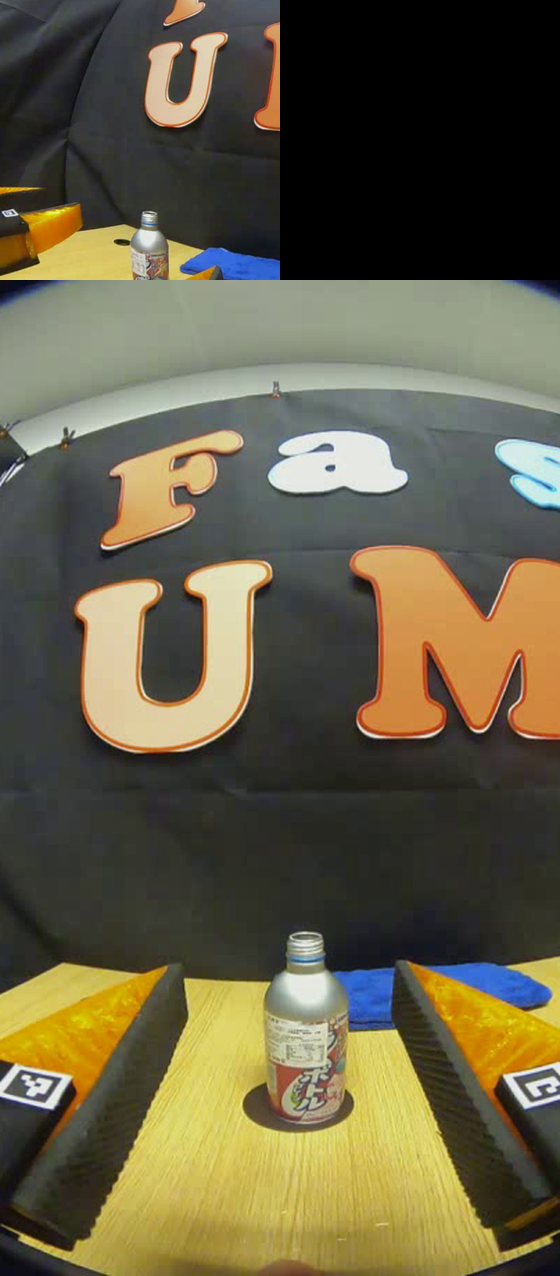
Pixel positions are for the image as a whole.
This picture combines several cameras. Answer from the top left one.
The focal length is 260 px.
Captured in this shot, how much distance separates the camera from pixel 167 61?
0.78 metres

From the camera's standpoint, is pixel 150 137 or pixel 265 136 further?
pixel 150 137

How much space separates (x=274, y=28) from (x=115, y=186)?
0.75 metres

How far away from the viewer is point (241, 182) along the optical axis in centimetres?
55.2

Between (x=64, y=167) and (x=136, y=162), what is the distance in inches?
15.86

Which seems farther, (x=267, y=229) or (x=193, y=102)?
(x=193, y=102)

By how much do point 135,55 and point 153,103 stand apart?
0.811ft

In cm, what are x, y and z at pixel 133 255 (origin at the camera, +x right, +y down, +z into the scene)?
(-3.0, 19.3, 36.2)

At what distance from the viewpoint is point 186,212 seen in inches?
26.46

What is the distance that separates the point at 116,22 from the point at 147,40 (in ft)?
1.23

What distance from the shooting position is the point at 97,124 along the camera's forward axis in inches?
39.82

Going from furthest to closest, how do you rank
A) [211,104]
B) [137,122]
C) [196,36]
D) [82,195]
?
[82,195], [137,122], [196,36], [211,104]

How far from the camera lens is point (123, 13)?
108.5 centimetres

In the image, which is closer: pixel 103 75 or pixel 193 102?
pixel 193 102

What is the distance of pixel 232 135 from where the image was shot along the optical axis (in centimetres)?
57.5

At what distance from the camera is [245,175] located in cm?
54.5

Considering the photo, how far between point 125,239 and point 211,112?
0.48m

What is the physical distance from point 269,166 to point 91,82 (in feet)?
2.85

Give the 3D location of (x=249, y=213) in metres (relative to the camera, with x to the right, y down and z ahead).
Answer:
(0.249, 0.201, 0.533)

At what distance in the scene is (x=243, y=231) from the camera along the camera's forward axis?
542 mm

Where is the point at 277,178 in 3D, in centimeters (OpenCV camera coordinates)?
(29.6, 9.6, 48.5)

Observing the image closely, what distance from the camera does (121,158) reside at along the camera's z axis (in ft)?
2.93

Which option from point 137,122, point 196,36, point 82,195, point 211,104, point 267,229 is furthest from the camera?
point 82,195
